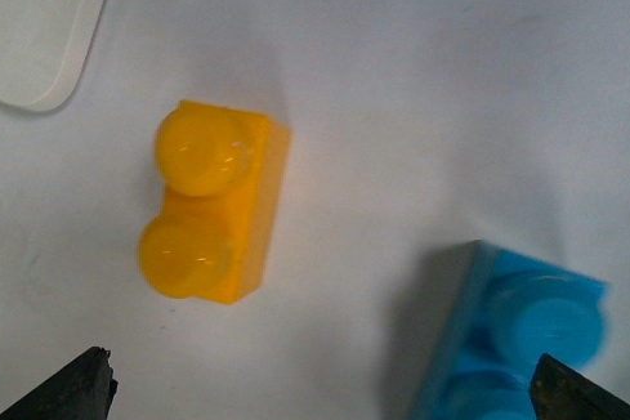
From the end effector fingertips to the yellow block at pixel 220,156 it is 8.7 centimetres.
